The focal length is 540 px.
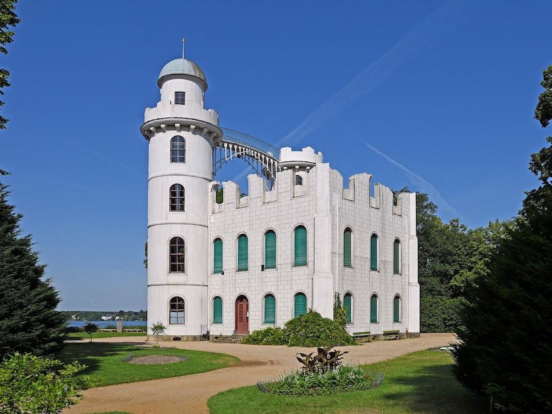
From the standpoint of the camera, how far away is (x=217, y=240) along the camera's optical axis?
3657 centimetres

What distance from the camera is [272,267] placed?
1297 inches

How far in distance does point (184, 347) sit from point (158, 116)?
15291 mm

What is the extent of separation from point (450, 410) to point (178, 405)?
5723 millimetres

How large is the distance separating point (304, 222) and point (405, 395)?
2029 centimetres

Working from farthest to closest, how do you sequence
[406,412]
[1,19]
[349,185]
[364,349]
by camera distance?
1. [349,185]
2. [364,349]
3. [1,19]
4. [406,412]

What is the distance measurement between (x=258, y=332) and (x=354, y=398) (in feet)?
66.8

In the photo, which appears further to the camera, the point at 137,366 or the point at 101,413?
the point at 137,366

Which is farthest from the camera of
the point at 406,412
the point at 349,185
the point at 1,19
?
the point at 349,185

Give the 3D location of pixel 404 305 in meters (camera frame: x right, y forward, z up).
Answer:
(8.79, 36.61, -6.77)

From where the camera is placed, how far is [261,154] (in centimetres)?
4351

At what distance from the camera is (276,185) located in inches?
1324

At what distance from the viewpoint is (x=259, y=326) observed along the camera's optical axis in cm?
3300

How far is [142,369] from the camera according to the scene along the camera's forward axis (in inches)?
696

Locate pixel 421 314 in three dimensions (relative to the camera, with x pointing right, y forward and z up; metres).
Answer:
(11.62, 42.58, -8.58)

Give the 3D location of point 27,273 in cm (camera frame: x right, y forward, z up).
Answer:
(-648, 1417, -173)

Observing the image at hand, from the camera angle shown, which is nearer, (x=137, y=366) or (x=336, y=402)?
(x=336, y=402)

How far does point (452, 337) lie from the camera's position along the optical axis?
34147 mm

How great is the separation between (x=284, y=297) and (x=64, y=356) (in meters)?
13.7

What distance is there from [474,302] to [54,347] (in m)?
11.3

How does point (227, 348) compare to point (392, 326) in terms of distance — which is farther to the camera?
point (392, 326)

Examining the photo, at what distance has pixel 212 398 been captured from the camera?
1234 cm

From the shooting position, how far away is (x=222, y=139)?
40.2m
